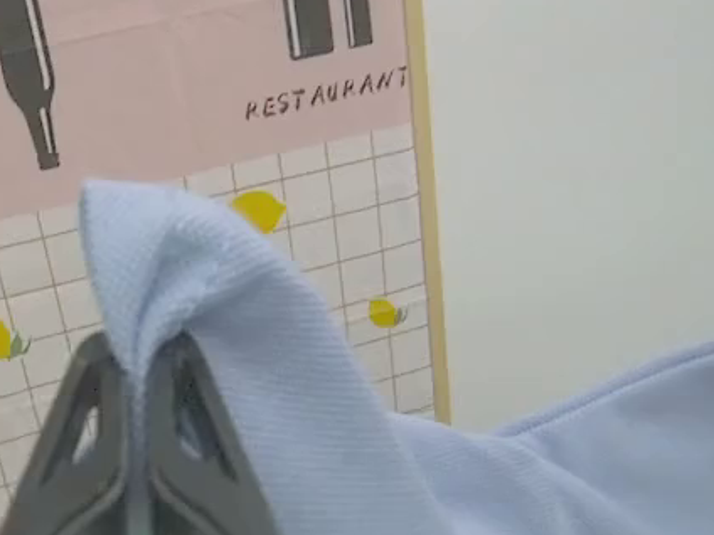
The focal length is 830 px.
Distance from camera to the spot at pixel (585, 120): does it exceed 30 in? Yes.
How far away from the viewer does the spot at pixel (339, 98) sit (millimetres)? The depth is 846 mm.
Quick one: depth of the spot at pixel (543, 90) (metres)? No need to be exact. It's about 1.18 m away.
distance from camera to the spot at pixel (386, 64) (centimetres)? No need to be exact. Around 86 cm.
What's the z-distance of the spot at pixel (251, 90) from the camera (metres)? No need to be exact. Estimated at 0.80 m.
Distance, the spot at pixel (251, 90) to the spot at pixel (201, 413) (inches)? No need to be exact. Somewhere around 29 in.
